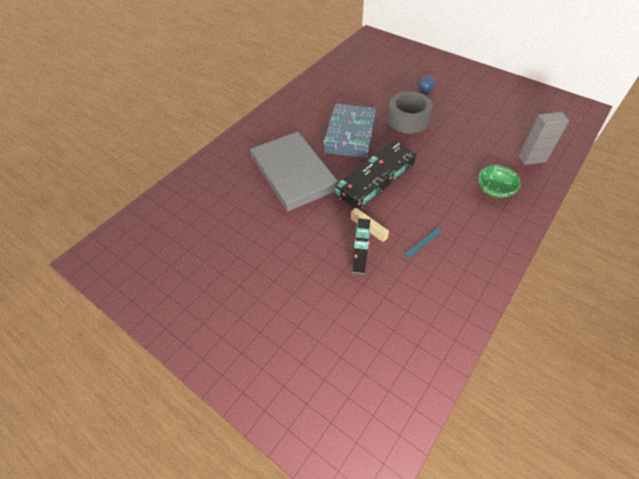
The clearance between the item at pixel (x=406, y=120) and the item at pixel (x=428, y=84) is 6.0 centimetres.
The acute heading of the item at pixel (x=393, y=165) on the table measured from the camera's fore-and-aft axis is 47 deg.
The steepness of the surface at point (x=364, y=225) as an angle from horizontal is 0 deg.
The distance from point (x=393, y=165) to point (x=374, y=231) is 17.9 centimetres.
